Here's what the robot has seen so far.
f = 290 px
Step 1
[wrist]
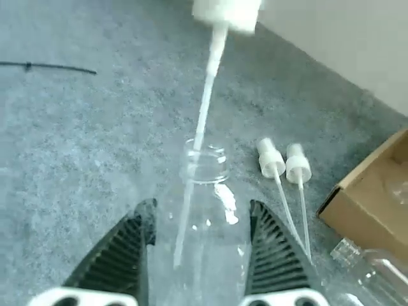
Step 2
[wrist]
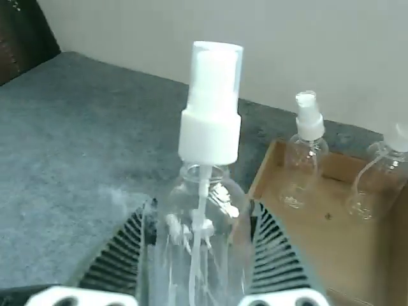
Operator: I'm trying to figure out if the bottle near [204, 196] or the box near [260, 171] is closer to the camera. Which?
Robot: The bottle.
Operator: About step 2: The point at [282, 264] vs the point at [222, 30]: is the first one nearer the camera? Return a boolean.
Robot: True
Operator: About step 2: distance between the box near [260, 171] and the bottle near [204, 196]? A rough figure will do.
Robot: 22 centimeters.
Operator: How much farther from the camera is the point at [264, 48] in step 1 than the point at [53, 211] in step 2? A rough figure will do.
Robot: 12 centimeters.
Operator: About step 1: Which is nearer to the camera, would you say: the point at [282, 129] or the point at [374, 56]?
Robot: The point at [282, 129].
